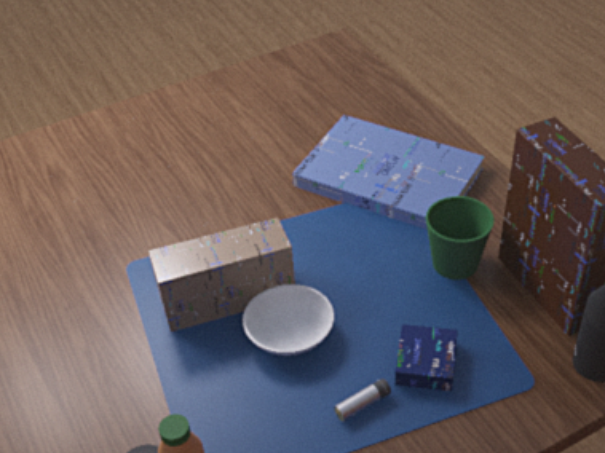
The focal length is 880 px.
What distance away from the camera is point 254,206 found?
1327 mm

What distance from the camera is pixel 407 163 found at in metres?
1.343

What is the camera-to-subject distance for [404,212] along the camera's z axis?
4.162 feet

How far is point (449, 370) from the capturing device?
3.419 feet

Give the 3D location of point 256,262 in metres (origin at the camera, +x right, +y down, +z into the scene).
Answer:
(-0.058, 0.046, 1.117)

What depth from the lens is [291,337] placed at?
3.692 ft

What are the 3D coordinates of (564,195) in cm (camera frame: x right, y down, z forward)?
(30.6, -3.7, 101.6)

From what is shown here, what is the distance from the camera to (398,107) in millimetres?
1495

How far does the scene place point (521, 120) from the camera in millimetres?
2608

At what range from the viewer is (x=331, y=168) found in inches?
52.92

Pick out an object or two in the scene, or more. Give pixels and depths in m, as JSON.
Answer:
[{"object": "box", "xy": [221, 271], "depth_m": 1.108}, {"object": "bowl", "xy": [288, 319], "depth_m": 1.148}, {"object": "book", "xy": [387, 169], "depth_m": 1.334}]

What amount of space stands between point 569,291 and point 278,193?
476 mm
